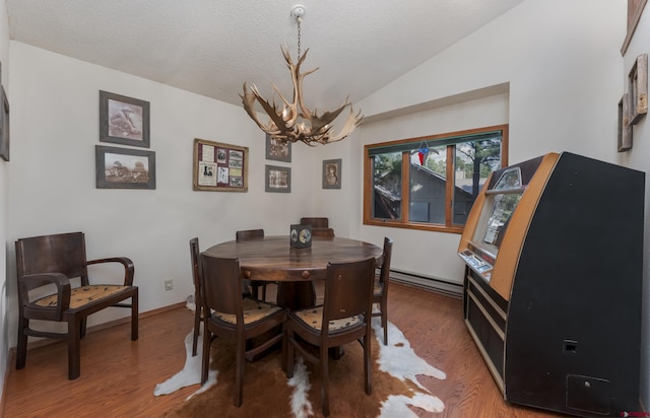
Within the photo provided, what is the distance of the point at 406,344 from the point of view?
2297 mm

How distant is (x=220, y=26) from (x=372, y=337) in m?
3.05

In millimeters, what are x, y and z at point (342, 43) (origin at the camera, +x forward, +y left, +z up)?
(2811, -185, 1727)

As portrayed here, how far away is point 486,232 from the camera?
94.7 inches

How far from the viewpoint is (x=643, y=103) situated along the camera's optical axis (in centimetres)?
156

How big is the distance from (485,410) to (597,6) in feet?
10.8

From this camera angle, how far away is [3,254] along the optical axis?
1741 millimetres

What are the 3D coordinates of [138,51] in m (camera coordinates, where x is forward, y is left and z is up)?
(2.40, 1.65, 1.40)

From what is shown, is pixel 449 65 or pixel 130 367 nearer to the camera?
pixel 130 367

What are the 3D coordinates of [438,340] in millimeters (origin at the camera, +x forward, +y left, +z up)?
(2367, -992, -1152)

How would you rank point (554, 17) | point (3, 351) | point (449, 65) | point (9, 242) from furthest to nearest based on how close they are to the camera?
point (449, 65), point (554, 17), point (9, 242), point (3, 351)

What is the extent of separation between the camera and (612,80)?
2.23m

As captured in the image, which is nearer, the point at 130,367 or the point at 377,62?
the point at 130,367

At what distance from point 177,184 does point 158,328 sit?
4.85ft

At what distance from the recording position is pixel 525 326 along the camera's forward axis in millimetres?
1566

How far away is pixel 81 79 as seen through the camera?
2.37 meters

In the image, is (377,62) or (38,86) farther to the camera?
(377,62)

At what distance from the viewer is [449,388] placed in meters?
1.77

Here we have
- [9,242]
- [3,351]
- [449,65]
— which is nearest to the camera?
[3,351]

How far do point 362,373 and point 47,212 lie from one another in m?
2.82

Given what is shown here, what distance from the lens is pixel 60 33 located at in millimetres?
2096

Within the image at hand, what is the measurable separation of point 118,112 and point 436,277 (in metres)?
3.99

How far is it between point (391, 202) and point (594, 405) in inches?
116
